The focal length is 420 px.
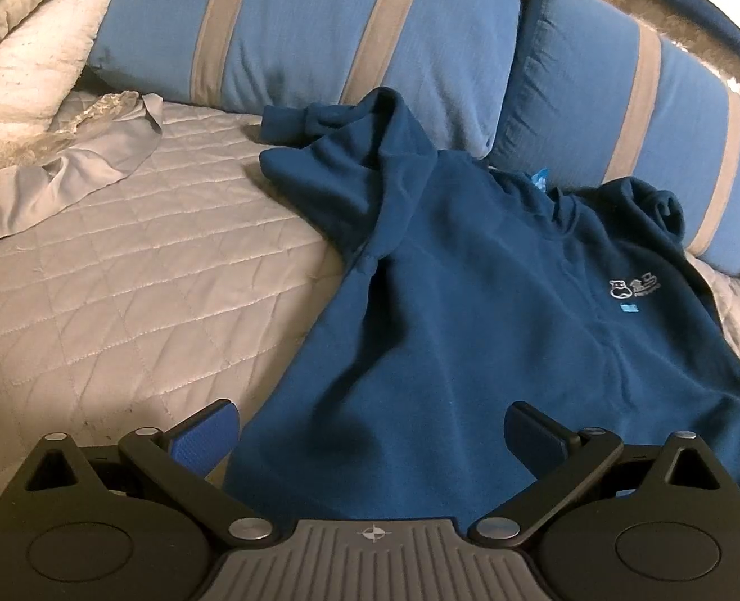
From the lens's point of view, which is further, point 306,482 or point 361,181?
point 361,181

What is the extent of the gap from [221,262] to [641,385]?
33.0 cm

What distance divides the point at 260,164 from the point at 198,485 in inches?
13.88

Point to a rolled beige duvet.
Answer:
[12,75]

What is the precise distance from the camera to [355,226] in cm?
31.4

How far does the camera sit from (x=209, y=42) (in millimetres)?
412

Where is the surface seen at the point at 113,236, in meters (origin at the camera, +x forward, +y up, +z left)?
(0.276, 0.050, 0.196)

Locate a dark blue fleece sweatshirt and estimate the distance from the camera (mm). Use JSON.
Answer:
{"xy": [490, 294], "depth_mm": 304}

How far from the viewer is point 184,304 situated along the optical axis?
0.246 m

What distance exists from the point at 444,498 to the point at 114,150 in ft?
1.402

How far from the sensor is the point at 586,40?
0.433 meters

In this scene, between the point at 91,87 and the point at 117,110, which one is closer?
the point at 117,110

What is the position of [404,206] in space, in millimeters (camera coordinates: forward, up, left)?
(314, 71, -26)

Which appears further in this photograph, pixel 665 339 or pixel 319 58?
pixel 319 58

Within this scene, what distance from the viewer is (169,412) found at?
0.190m

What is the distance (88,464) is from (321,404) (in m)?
0.135

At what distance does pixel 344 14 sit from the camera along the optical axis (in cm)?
41.6

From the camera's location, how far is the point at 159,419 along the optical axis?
18.5 cm

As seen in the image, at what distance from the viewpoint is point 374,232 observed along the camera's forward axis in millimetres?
281
